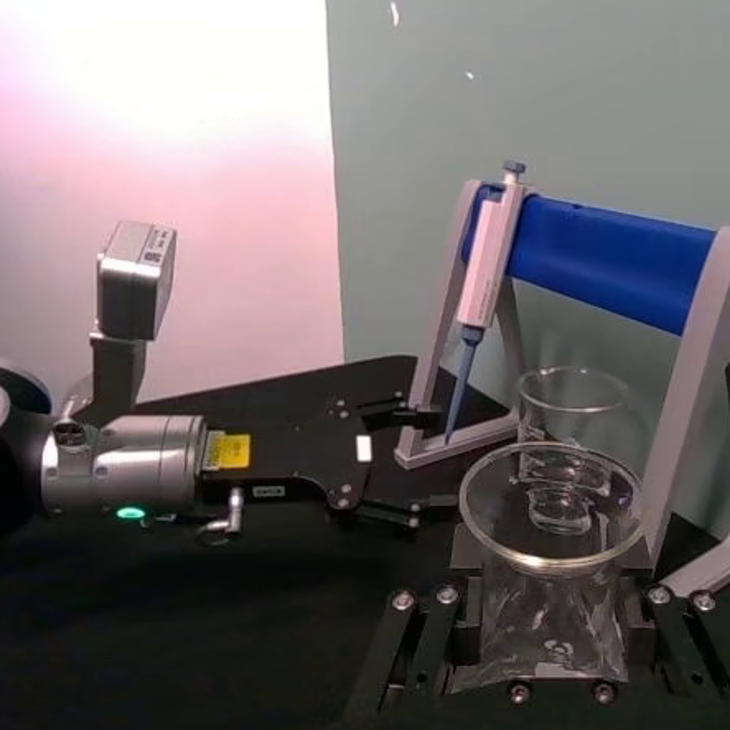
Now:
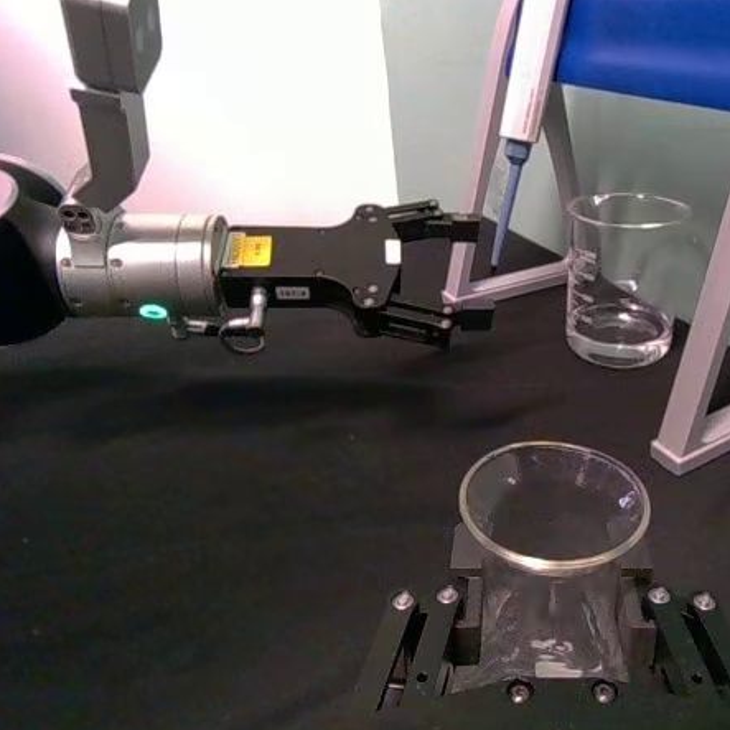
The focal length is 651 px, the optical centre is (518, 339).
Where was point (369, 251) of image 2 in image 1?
[342, 449]
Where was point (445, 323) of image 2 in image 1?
[413, 522]
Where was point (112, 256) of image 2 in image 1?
[98, 465]
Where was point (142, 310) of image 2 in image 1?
[120, 512]
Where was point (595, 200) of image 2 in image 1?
[541, 373]
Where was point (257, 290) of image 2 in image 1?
[236, 491]
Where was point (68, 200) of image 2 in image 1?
[63, 418]
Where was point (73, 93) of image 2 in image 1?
[92, 339]
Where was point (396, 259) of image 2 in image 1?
[367, 456]
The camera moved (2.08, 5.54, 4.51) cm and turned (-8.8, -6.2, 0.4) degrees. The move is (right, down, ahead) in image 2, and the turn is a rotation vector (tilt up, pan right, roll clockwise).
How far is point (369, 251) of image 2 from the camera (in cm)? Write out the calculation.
Same point in image 1: (342, 449)
Lens distortion: small
Corrected for the turn = (342, 449) rotated by (8.8, 6.2, -0.4) degrees = (418, 348)
Disparity in y = 348 − 251 = 97 px
Pixels from centre = 348 − 339 = 9 px
Depth = (focal length × move down − pixels from centre × move ahead) ÷ disparity = (651 × 5.54 − 9 × 4.51) ÷ 97 = (3606.54 − 40.59) ÷ 97 = 3565.95 ÷ 97 = 36.8 cm
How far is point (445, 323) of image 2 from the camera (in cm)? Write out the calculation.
Same point in image 1: (413, 522)
Lens distortion: small
Corrected for the turn = (413, 522) rotated by (8.8, 6.2, -0.4) degrees = (487, 417)
Disparity in y = 417 − 323 = 94 px
Pixels from centre = 417 − 339 = 78 px
Depth = (focal length × move down − pixels from centre × move ahead) ÷ disparity = (651 × 5.54 − 78 × 4.51) ÷ 94 = (3606.54 − 351.78) ÷ 94 = 3254.76 ÷ 94 = 34.6 cm
